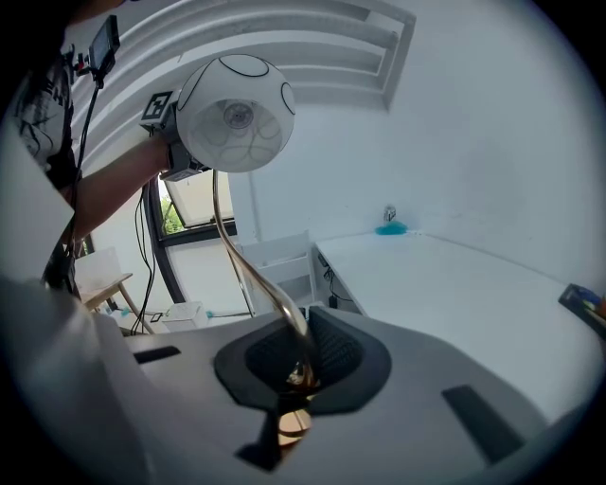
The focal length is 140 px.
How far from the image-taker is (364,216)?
0.855m

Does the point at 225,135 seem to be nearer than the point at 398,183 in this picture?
Yes

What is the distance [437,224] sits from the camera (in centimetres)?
58.4

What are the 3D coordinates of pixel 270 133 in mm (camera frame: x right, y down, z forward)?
(-58, -177, 201)

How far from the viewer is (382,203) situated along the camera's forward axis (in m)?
0.848

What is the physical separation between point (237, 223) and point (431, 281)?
852mm

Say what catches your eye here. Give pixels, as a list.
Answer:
- thin black cable (91,104)

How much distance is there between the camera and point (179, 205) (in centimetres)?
109.2

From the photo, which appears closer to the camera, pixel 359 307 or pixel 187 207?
pixel 359 307

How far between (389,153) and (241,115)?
0.964m

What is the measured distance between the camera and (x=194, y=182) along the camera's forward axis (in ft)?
3.421

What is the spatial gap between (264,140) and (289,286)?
0.790 metres

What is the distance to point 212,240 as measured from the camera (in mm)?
1024

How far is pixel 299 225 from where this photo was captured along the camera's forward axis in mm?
819

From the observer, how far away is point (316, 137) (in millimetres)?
715

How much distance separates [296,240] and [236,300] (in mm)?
913

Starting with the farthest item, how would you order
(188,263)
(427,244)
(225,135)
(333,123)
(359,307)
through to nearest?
1. (188,263)
2. (333,123)
3. (427,244)
4. (359,307)
5. (225,135)

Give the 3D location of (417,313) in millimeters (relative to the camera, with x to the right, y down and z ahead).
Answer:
(225, 148, 227)
